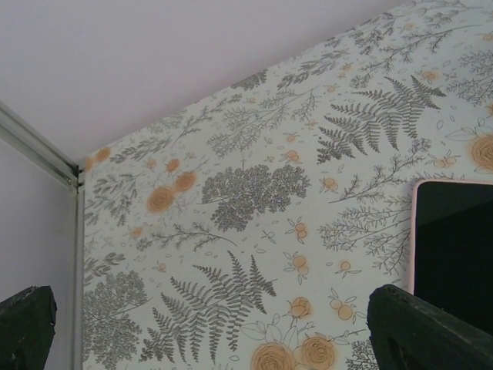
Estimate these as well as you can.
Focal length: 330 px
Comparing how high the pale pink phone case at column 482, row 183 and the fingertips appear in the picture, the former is higher.
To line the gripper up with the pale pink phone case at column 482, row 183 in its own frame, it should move 25.1 cm to the right and 5.5 cm down.
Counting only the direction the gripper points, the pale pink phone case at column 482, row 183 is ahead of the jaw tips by 20.7 cm.
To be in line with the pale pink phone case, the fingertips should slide 25.1 cm to the right.
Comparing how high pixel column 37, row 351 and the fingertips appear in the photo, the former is lower.
